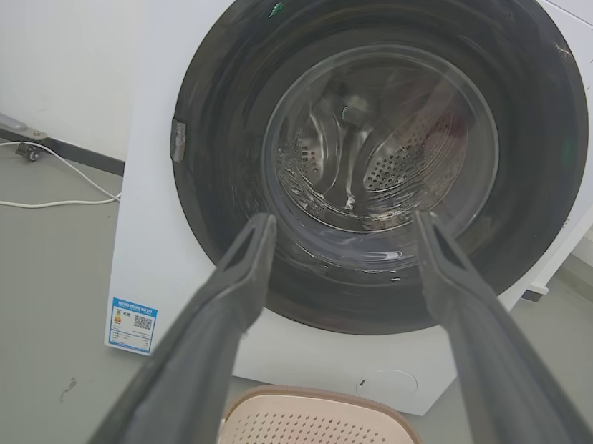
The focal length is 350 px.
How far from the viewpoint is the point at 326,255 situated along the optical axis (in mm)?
540

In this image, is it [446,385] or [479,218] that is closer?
[479,218]

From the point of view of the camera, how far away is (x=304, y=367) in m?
0.650

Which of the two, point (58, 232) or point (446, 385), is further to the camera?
point (58, 232)

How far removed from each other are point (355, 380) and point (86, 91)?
104.1 centimetres

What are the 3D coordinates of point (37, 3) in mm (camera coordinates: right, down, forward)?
(-663, -560, 935)

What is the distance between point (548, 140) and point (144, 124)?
483mm

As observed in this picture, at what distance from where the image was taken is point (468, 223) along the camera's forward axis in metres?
0.469

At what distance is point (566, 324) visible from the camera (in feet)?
3.850

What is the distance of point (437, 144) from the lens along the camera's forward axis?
1.509 ft

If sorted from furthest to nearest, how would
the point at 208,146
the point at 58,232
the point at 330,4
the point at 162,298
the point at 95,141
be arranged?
the point at 95,141
the point at 58,232
the point at 162,298
the point at 208,146
the point at 330,4

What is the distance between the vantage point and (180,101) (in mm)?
398

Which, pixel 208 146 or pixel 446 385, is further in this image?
pixel 446 385

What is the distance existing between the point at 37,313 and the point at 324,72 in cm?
68.7

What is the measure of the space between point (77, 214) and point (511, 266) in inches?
39.37

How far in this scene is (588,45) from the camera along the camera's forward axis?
1.125ft

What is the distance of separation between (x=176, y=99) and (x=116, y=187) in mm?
795

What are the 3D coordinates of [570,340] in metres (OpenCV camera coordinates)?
(0.944, 0.420, 1.099)

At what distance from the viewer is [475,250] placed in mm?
461

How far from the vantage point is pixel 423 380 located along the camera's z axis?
64.5 centimetres

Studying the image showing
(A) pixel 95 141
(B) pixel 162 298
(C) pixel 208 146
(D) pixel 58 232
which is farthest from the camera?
(A) pixel 95 141

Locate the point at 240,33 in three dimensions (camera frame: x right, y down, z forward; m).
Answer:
(-0.057, -0.193, 0.359)

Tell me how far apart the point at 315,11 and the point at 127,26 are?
805mm
